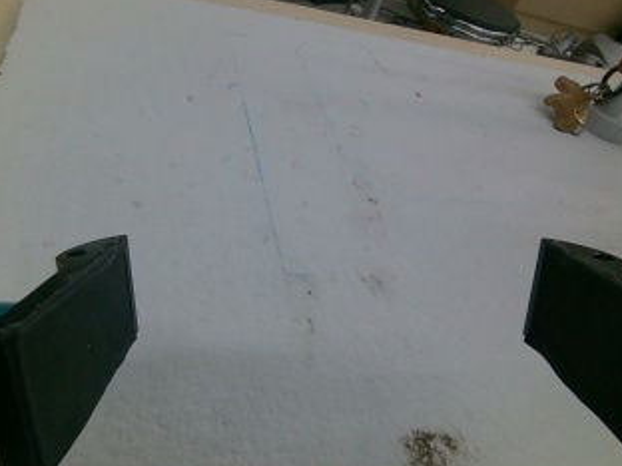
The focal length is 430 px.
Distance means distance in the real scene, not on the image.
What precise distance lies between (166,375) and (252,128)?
152mm

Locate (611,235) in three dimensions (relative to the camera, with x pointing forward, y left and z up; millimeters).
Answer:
(293, -196, -2)

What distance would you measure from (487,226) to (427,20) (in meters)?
1.166

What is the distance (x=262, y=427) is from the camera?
0.485 feet

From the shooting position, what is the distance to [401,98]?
0.329m

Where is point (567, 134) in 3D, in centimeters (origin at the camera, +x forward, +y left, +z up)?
(37.6, -21.6, 8.4)

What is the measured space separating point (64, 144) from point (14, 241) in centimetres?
6.0

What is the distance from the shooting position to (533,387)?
194 mm

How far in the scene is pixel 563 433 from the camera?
0.602ft

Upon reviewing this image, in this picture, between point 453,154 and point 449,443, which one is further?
point 453,154

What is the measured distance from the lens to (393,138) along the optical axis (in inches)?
11.43

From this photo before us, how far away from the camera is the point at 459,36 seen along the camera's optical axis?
120.3cm

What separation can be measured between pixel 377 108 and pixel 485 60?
19.4 cm

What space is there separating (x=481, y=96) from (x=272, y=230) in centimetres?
26.1

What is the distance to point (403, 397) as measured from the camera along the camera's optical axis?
0.172 m

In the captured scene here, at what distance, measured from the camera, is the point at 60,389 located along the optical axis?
0.203 feet

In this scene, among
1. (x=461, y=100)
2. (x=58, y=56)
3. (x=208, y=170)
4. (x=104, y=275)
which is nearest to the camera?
(x=104, y=275)

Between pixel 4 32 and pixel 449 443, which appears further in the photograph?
pixel 4 32

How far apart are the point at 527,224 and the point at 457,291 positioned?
8.9cm

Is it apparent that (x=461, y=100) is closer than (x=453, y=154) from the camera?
No

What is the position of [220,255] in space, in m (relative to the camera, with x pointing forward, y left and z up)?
(0.187, 0.040, -0.010)

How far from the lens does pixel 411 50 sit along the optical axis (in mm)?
395

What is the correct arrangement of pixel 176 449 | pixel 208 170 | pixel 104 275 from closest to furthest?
pixel 104 275, pixel 176 449, pixel 208 170
